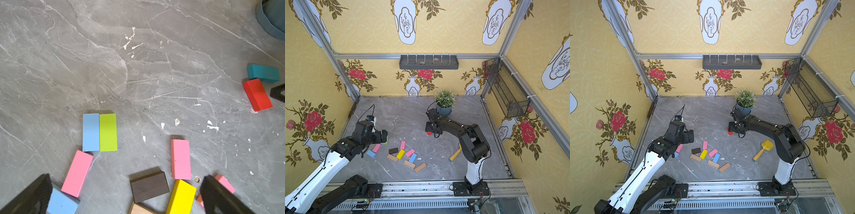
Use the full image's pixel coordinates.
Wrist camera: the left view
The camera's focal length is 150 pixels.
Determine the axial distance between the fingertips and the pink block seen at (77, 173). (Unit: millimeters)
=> around 106 mm
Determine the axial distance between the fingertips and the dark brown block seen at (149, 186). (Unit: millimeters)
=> around 100 mm
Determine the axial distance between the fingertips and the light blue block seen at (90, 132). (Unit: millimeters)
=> around 151 mm
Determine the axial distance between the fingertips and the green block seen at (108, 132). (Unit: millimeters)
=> around 153 mm
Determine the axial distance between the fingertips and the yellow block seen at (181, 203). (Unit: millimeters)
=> around 85 mm
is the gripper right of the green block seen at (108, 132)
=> yep
